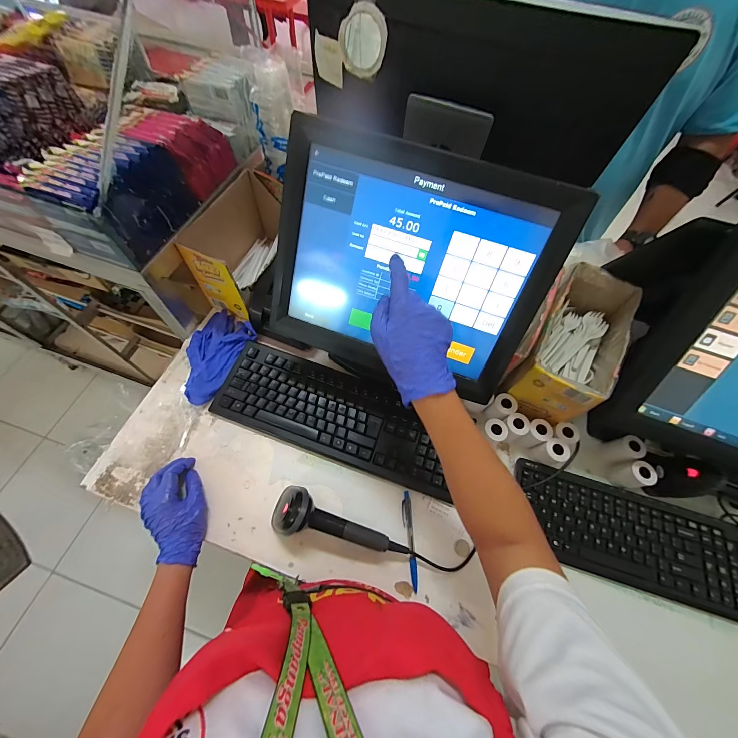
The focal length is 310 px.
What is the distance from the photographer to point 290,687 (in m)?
0.217

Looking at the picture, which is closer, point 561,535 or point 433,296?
point 433,296

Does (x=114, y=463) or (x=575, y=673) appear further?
(x=114, y=463)

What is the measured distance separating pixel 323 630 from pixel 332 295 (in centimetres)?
38.7

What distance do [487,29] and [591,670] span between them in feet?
2.343

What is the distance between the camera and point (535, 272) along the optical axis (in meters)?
0.378

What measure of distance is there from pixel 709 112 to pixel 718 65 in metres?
0.085

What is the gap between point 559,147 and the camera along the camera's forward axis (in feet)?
1.645

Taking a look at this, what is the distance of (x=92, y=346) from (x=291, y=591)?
5.447ft

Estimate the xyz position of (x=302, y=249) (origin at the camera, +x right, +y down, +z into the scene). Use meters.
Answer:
(-0.093, -0.168, 0.437)

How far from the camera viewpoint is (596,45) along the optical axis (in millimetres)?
413

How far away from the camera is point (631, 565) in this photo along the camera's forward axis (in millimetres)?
473

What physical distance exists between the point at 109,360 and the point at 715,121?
6.940 feet

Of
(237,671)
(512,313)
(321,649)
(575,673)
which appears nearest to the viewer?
(575,673)

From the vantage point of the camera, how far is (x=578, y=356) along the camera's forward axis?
538 millimetres

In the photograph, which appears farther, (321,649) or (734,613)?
(734,613)

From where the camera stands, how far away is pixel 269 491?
1.649ft

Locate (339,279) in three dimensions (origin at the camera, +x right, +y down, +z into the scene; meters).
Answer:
(-0.043, -0.129, 0.446)

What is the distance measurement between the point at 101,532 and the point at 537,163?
6.197ft

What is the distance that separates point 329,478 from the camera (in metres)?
0.519

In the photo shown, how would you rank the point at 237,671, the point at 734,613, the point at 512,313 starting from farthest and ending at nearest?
the point at 734,613
the point at 512,313
the point at 237,671

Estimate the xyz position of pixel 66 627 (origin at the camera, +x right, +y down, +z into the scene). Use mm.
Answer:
(-1154, 984, 1183)

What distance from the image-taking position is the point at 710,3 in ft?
1.734
